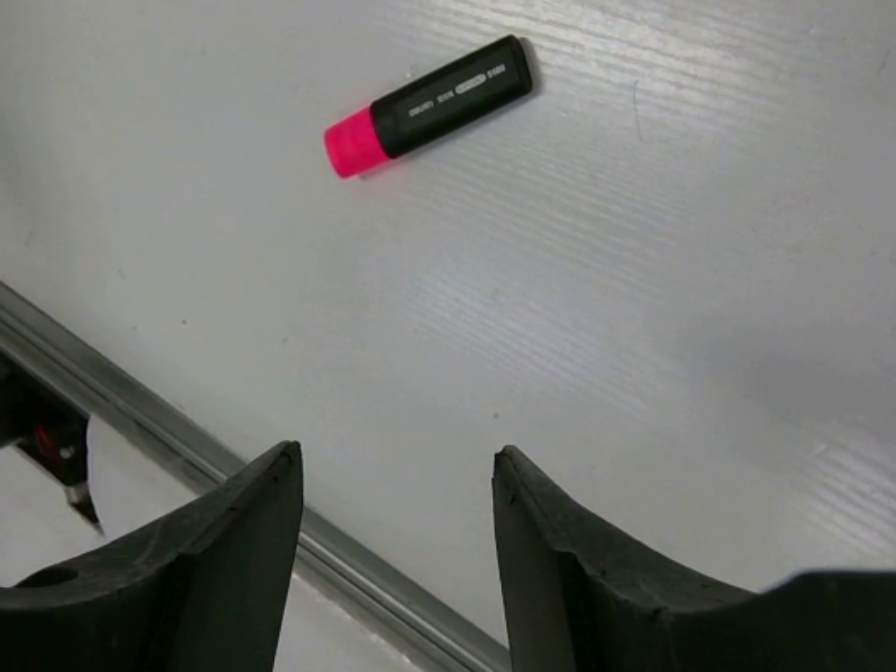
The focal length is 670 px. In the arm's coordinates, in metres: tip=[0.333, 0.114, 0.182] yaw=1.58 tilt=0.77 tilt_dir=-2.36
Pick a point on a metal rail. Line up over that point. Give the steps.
Metal rail: at (449, 647)
Where the gripper would land: (633, 306)
Offset right in the image ≈ -0.093 m
Offset up in the image ≈ -0.233 m
Image right, in the arm's axes = (cos(yaw), sin(yaw)) = (cos(1.58), sin(1.58)) = (-0.009, 1.000)
Image up, in the arm's axes = (-sin(yaw), cos(yaw)) = (-1.000, -0.009)
Move = offset right × image right + offset up × image up = -0.093 × (-0.009, 1.000) + (-0.233) × (-1.000, -0.009) = (0.234, -0.091) m
Target = tip + move = (0.333, 0.114) + (0.234, -0.091) = (0.567, 0.023) m
Length of the move = √(0.234² + (-0.091)²) = 0.251 m
Already lined up (within 0.02 m)? 0.251 ≥ 0.02, so no
